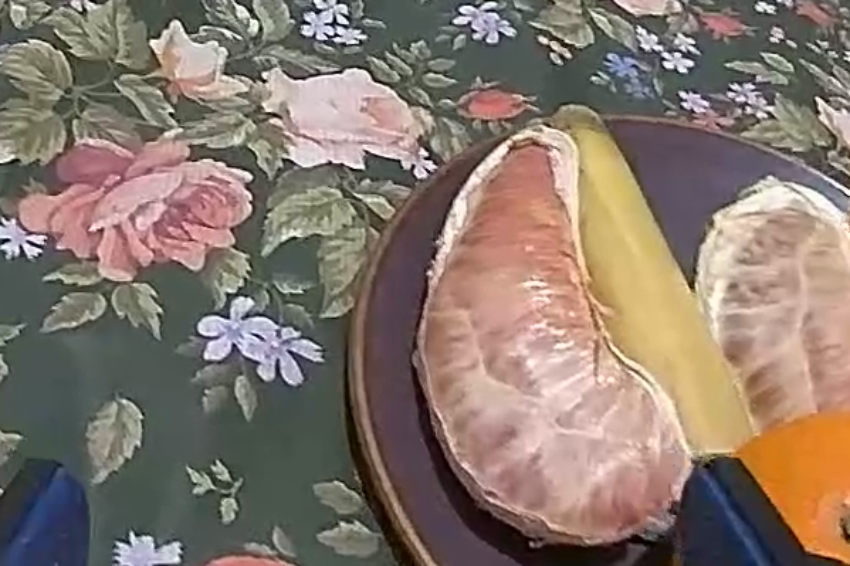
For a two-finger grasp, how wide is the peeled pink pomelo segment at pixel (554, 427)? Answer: Roughly 40 mm
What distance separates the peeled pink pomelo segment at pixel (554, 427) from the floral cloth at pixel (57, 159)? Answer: Roughly 152 mm
